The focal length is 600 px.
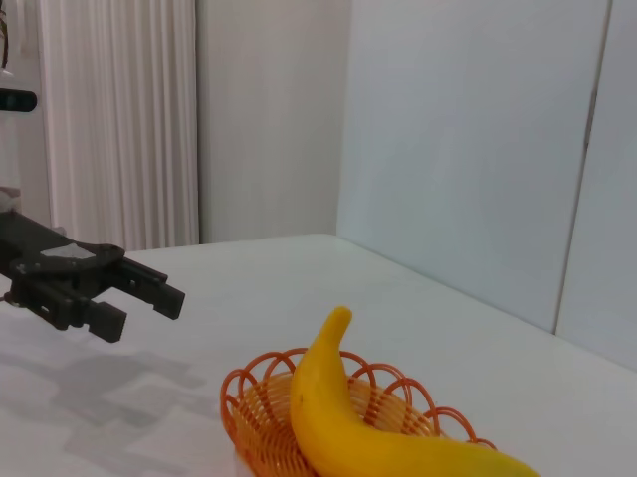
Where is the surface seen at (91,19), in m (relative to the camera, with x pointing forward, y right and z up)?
(1.693, -0.650, 0.614)

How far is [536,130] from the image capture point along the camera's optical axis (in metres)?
0.565

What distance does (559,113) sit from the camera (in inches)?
21.35

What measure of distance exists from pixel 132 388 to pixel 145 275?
0.092 metres

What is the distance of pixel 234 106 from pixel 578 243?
133.6 centimetres

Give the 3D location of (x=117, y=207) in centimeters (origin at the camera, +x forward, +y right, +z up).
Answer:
(188.5, -64.4, 10.2)

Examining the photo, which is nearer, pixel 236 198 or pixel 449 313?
pixel 449 313

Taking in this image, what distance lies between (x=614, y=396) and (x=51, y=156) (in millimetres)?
1662

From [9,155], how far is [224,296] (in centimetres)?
168.9

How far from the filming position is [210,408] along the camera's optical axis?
408 millimetres

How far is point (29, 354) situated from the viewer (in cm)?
47.7

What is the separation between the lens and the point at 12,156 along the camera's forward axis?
1977 millimetres

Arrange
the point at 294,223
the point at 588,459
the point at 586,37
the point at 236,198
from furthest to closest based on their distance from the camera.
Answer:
1. the point at 236,198
2. the point at 294,223
3. the point at 586,37
4. the point at 588,459

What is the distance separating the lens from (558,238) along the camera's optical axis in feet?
1.805

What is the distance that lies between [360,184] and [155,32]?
1.243 meters

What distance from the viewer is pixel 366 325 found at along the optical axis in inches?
22.14

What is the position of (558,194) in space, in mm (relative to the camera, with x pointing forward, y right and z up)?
(547, 211, 41)

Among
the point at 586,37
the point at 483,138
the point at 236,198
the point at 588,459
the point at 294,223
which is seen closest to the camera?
the point at 588,459

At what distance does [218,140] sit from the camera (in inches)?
73.02

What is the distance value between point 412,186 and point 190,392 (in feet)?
1.321

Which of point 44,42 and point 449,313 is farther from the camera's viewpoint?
point 44,42

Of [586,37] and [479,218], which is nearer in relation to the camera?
[586,37]

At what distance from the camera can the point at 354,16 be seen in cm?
82.8
